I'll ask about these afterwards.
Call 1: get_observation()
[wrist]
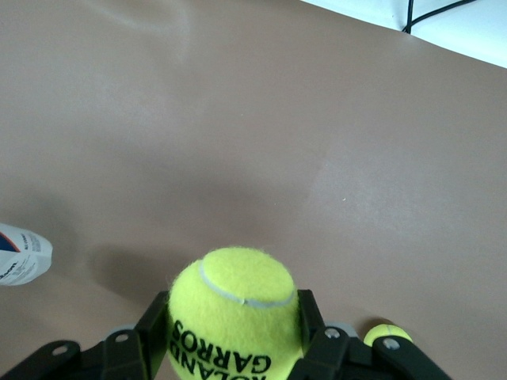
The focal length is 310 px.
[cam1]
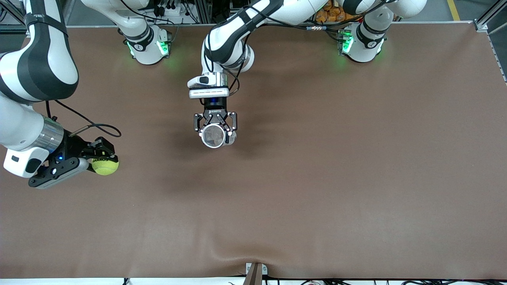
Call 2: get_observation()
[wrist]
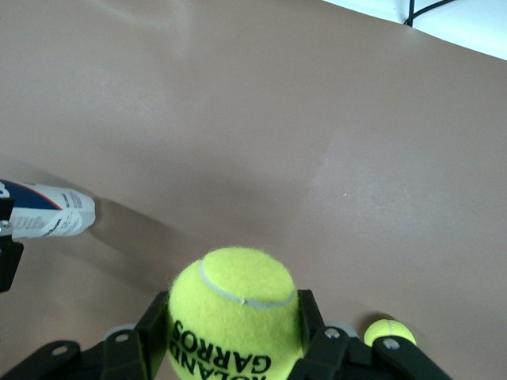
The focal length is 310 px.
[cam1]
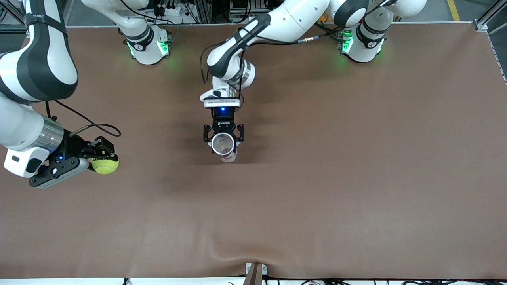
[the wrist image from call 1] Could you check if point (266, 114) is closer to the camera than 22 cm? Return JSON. {"estimate": false}
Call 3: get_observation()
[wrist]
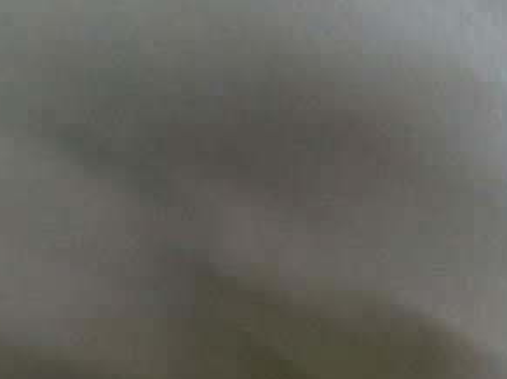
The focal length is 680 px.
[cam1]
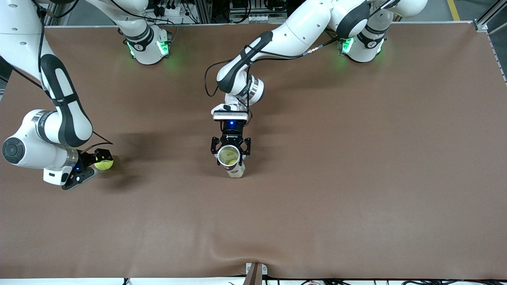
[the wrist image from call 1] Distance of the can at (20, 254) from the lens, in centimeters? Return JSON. {"estimate_cm": 46.4}
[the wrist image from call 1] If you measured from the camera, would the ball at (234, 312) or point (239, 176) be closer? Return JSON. {"estimate": "ball at (234, 312)"}
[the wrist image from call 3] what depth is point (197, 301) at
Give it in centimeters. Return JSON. {"estimate_cm": 20.3}
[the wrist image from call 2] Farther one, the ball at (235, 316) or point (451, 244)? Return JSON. {"estimate": "point (451, 244)"}
